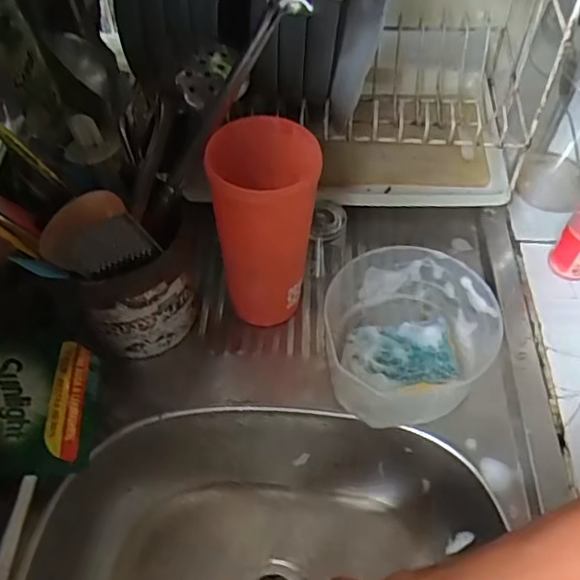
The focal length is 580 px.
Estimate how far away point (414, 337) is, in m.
0.475
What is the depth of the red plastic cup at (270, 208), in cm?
49.9
